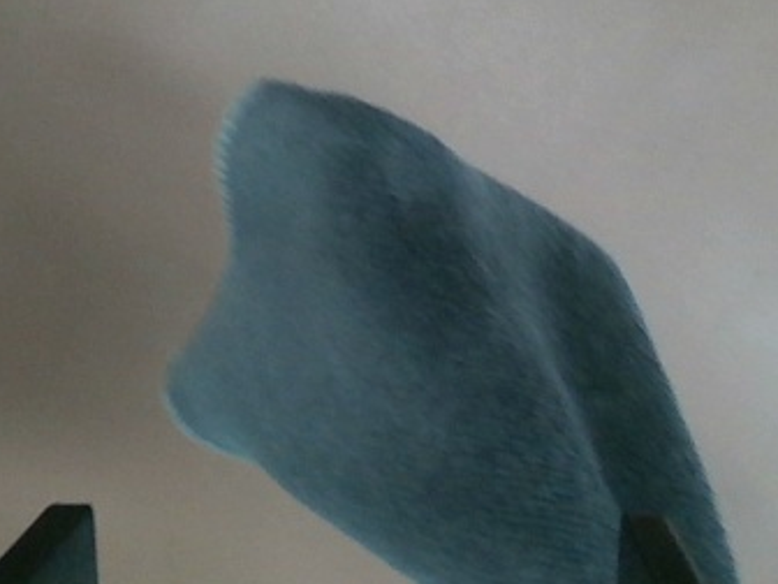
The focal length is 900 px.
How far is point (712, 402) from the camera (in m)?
0.832
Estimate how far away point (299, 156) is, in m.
0.205
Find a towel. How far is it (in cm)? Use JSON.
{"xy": [429, 353], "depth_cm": 18.3}
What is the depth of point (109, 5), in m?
0.472
